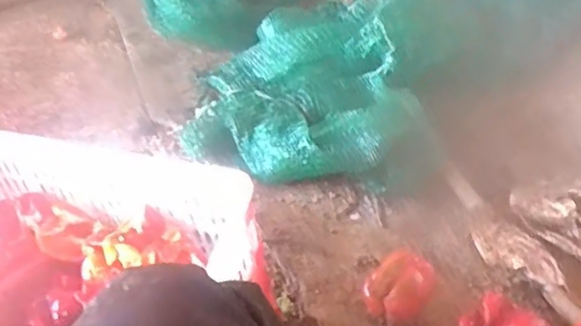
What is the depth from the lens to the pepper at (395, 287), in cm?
95.1
